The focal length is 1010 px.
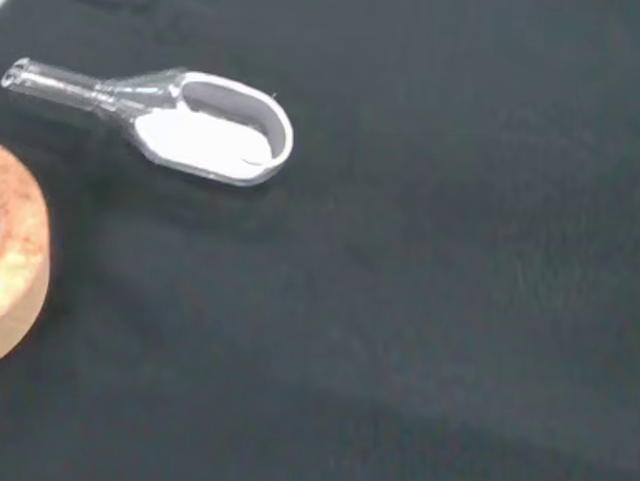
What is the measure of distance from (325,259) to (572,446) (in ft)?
0.340

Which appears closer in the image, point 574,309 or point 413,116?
point 574,309

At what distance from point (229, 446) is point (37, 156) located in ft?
0.410

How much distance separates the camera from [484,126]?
41.1 centimetres

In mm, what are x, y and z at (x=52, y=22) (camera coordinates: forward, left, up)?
(390, 105, 86)

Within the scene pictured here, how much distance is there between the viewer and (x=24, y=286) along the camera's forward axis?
0.300 meters

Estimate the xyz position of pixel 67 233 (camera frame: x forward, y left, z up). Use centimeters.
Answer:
(34.5, 8.7, 0.3)

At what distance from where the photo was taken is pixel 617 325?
376 mm

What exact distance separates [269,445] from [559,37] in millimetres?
232

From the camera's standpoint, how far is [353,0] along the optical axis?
1.418 feet

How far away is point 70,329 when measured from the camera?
0.328m

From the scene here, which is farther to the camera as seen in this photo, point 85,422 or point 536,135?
point 536,135

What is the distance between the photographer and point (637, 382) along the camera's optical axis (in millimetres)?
365

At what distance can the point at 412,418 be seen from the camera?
339 millimetres

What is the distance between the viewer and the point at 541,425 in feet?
1.142

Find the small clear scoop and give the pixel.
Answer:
[189,125]

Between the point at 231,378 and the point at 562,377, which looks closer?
the point at 231,378

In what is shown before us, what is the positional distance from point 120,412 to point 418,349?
0.103 m
